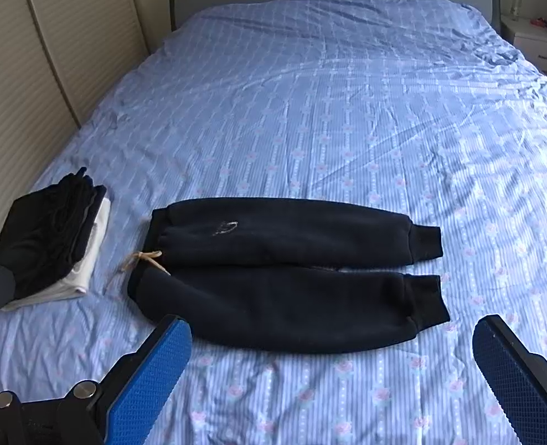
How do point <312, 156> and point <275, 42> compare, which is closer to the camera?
Point <312, 156>.

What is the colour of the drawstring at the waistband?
The drawstring is tan.

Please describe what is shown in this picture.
A pair of dark sweatpants lies flat on a bed with patterned bedding, with a small stack of folded fabric to the left and gripper fingers visible at the lower edges.

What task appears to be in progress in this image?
Folding clothes on a bed

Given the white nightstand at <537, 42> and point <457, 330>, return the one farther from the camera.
The white nightstand at <537, 42>.

